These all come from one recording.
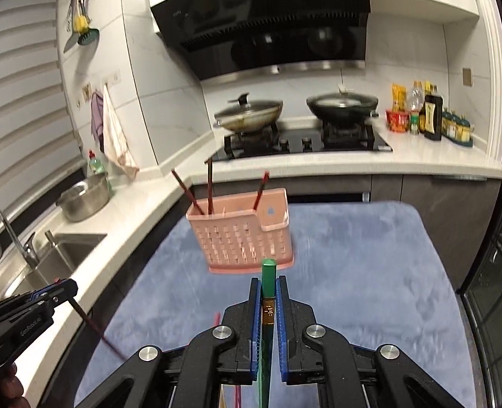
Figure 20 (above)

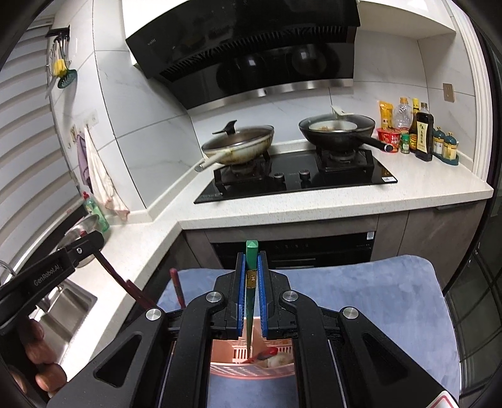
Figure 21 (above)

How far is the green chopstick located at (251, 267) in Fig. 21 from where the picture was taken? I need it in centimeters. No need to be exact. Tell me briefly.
12 cm, roughly.
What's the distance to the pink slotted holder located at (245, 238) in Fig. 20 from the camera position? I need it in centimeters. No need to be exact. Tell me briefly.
44 cm from the camera.
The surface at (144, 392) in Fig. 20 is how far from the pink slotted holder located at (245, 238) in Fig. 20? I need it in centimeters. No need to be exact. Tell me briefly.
The distance is about 40 cm.
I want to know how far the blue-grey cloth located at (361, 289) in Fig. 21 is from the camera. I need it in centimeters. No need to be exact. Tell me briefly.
I'd say 34 cm.
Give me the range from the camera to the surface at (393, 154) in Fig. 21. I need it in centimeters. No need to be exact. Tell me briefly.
That's 73 cm.
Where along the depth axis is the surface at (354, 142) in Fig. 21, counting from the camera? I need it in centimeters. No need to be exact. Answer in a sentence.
The camera is 60 cm from the surface at (354, 142) in Fig. 21.
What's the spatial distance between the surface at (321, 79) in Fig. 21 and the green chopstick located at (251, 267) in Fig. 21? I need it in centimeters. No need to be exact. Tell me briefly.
approx 95 cm
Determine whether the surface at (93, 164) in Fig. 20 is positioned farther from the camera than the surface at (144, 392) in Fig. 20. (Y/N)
Y
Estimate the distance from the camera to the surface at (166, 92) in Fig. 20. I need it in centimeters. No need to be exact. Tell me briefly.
Roughly 98 cm from the viewpoint.
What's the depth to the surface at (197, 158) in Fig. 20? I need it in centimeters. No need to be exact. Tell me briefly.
About 111 cm.
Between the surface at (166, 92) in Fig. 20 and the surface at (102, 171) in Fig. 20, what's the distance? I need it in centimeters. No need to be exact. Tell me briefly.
Just about 46 cm.
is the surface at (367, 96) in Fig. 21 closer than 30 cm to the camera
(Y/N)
N
